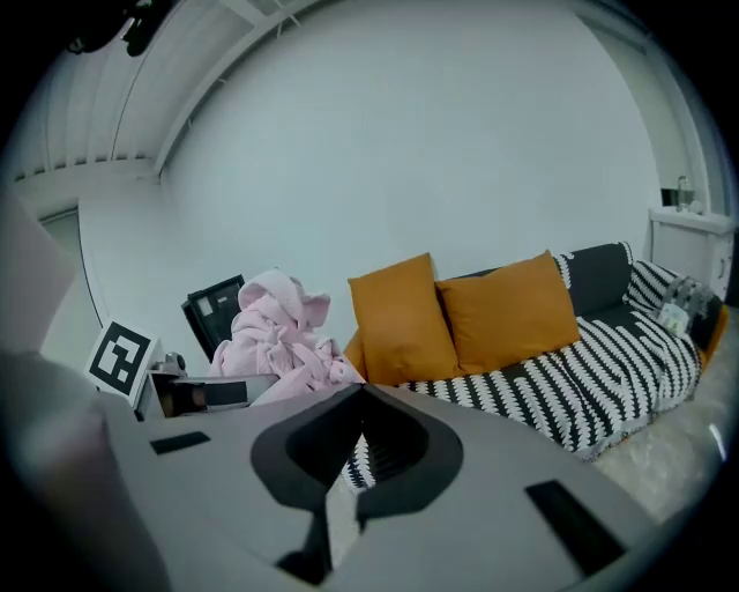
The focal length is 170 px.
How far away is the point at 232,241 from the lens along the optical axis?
1008 millimetres

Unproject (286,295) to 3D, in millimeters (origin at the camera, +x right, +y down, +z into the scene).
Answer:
(-98, -2, 198)

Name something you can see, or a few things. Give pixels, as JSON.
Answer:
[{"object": "seat", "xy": [554, 371]}]

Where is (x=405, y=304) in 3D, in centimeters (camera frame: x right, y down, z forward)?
(13.4, 2.8, 62.0)

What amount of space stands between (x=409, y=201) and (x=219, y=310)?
1.213 metres

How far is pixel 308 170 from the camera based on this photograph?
0.712 metres

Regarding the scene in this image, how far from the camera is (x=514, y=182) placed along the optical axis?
497 millimetres

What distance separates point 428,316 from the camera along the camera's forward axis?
0.583 meters

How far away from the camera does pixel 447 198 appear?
1.990 ft

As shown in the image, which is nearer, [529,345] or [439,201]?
[529,345]

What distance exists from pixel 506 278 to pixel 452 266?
23.1 cm

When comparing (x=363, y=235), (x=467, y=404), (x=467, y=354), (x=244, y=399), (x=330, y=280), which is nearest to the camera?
(x=244, y=399)

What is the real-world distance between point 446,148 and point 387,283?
0.602 m

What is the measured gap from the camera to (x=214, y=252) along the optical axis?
1109mm

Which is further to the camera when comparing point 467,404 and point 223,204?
point 223,204

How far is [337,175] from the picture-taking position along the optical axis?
68.9 centimetres

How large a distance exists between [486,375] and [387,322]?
0.390m

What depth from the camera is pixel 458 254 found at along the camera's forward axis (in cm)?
66.8
